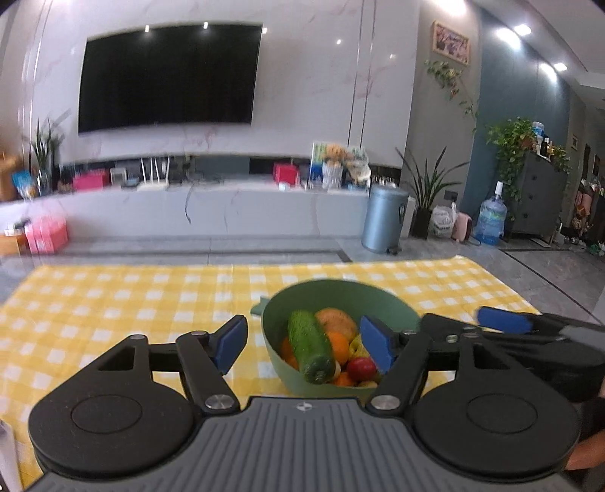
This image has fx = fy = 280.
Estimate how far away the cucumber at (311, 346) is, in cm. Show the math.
Real size ≈ 3.5 cm
Edges: (292, 353), (329, 340)
Size in pixels = √((329 − 292)² + (353 − 340)²) = 39 px
Distance from the camera = focal length × real size ÷ size in pixels = 280 × 3.5 ÷ 39 = 25.1 cm
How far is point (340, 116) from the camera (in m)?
1.805
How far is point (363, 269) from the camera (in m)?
0.609
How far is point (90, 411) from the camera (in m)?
0.044
